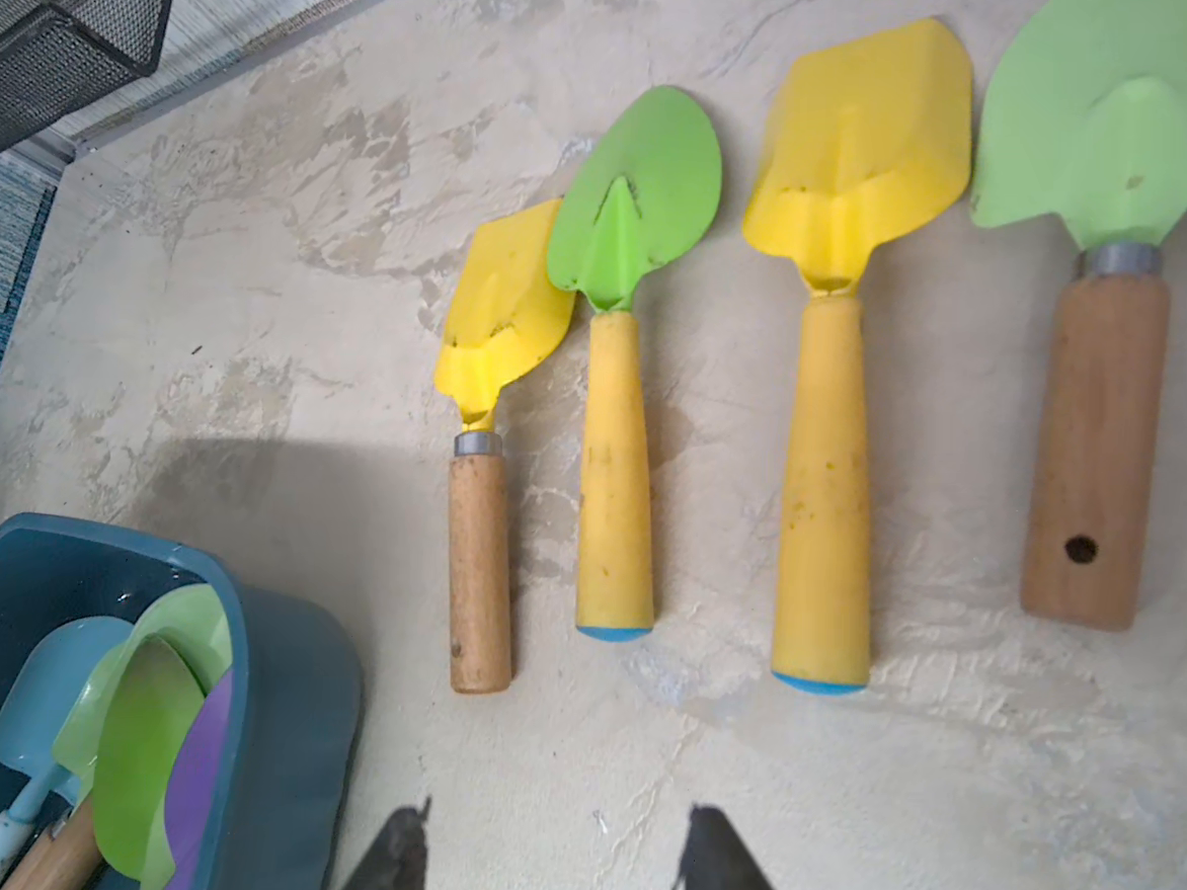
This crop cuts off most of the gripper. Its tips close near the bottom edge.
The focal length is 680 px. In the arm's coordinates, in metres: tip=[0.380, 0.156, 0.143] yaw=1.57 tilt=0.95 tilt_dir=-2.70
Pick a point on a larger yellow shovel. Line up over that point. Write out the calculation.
Larger yellow shovel: at (858, 143)
Going straight down, the gripper lands at: (786, 805)
Error right in the image ≈ 0.049 m
Error up in the image ≈ 0.174 m
Image right, in the arm's axes = (cos(yaw), sin(yaw)) = (cos(1.57), sin(1.57)) = (0.001, 1.000)
Image up, in the arm's axes = (-sin(yaw), cos(yaw)) = (-1.000, 0.001)
Move = error right × image right + error up × image up = 0.049 × (0.001, 1.000) + 0.174 × (-1.000, 0.001) = (-0.174, 0.049) m
Target = tip + move = (0.380, 0.156) + (-0.174, 0.049) = (0.206, 0.205) m
Distance to move = √((-0.174)² + 0.049²) = 0.181 m
Lined up to begin with (within 0.02 m)? 0.181 ≥ 0.02, so no
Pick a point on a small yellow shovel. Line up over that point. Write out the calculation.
Small yellow shovel: at (503, 310)
Going straight down, the gripper lands at: (786, 805)
Error right in the image ≈ -0.082 m
Error up in the image ≈ 0.162 m
Image right, in the arm's axes = (cos(yaw), sin(yaw)) = (cos(1.57), sin(1.57)) = (0.001, 1.000)
Image up, in the arm's axes = (-sin(yaw), cos(yaw)) = (-1.000, 0.001)
Move = error right × image right + error up × image up = -0.082 × (0.001, 1.000) + 0.162 × (-1.000, 0.001) = (-0.162, -0.082) m
Target = tip + move = (0.380, 0.156) + (-0.162, -0.082) = (0.218, 0.074) m
Distance to move = √((-0.162)² + (-0.082)²) = 0.182 m
Lined up to begin with (within 0.02 m)? 0.182 ≥ 0.02, so no
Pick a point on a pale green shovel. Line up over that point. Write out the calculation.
Pale green shovel: at (1152, 77)
Going straight down, the gripper lands at: (786, 805)
Error right in the image ≈ 0.119 m
Error up in the image ≈ 0.170 m
Image right, in the arm's axes = (cos(yaw), sin(yaw)) = (cos(1.57), sin(1.57)) = (0.001, 1.000)
Image up, in the arm's axes = (-sin(yaw), cos(yaw)) = (-1.000, 0.001)
Move = error right × image right + error up × image up = 0.119 × (0.001, 1.000) + 0.170 × (-1.000, 0.001) = (-0.170, 0.119) m
Target = tip + move = (0.380, 0.156) + (-0.170, 0.119) = (0.210, 0.275) m
Distance to move = √((-0.170)² + 0.119²) = 0.208 m
Lined up to begin with (within 0.02 m)? 0.208 ≥ 0.02, so no
